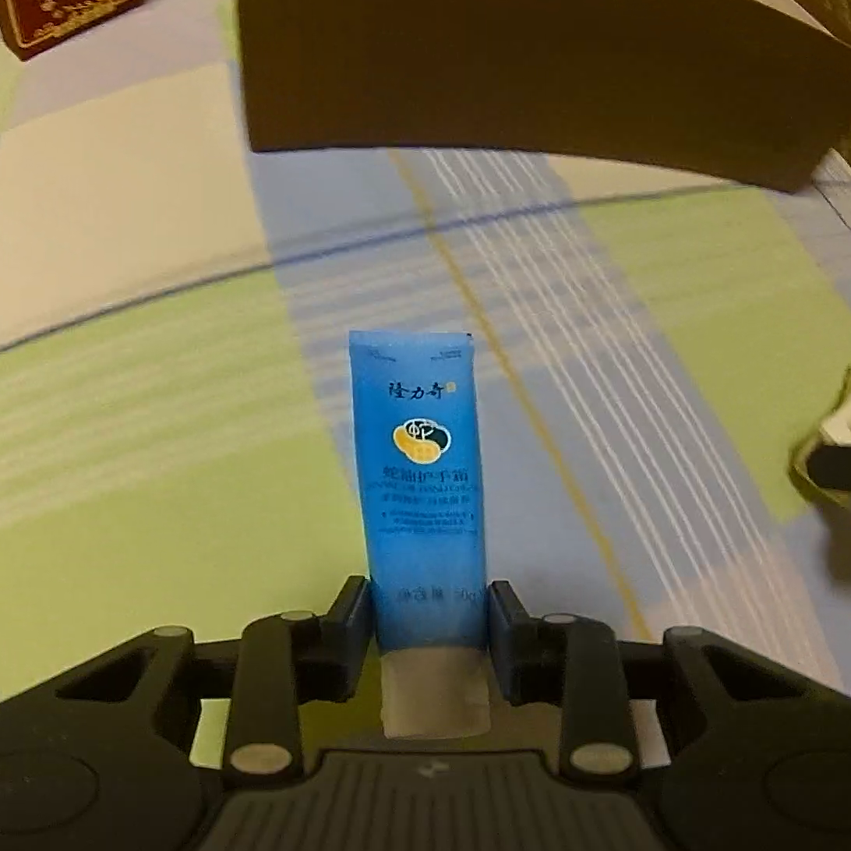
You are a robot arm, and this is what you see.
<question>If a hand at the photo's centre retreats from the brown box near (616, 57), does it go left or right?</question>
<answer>Left</answer>
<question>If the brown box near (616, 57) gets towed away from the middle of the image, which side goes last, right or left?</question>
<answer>Left</answer>
